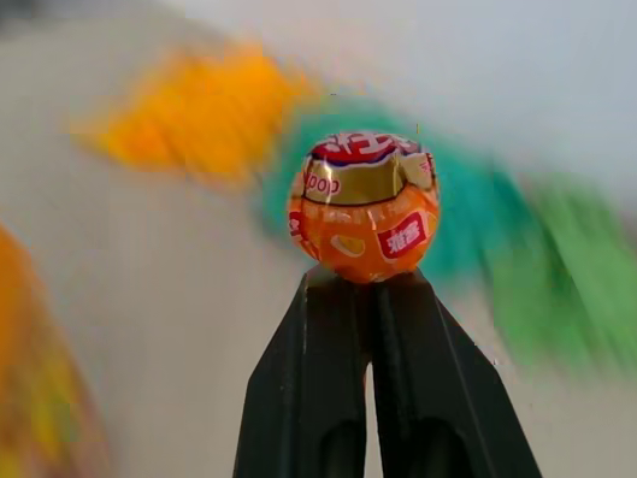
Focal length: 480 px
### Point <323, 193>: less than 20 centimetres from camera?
yes

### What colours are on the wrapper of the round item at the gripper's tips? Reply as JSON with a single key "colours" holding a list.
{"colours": ["orange", "red", "gold", "white"]}

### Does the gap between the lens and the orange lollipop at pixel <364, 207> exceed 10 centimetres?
no

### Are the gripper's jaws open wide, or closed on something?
Closed on something

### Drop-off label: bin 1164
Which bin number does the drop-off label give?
Bin 1164

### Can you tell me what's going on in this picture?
A dark gripper holds a round, shiny-wrapped sweet that looks like a lollipop, with blurry orange, teal and green items on a pale surface behind it.

